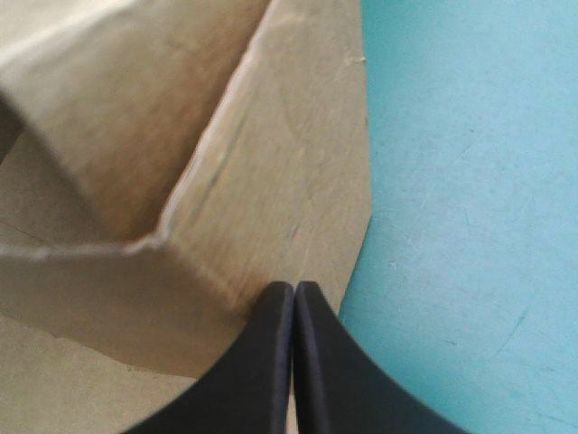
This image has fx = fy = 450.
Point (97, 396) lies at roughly 10.6 inches from the camera.
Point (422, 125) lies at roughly 10.7 inches from the camera.
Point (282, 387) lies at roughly 2.9 inches from the camera.
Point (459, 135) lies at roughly 10.5 inches from the camera.
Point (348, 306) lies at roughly 9.9 inches from the camera.
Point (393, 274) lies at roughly 9.9 inches from the camera.
